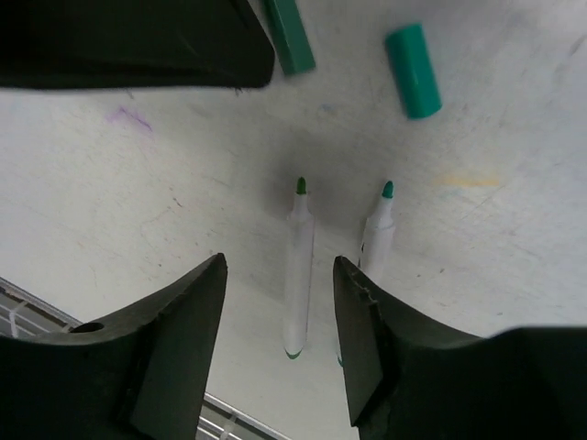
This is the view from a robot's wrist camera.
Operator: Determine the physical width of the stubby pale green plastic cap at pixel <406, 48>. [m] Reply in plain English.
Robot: The stubby pale green plastic cap at pixel <406, 48> is roughly 0.013 m across.
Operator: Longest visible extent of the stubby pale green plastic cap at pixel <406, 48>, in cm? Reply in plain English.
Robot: Lengthwise, the stubby pale green plastic cap at pixel <406, 48> comes in at around 3.0 cm.
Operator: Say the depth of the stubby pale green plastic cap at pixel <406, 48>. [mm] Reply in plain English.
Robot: Seen from the camera, the stubby pale green plastic cap at pixel <406, 48> lies at a depth of 120 mm.
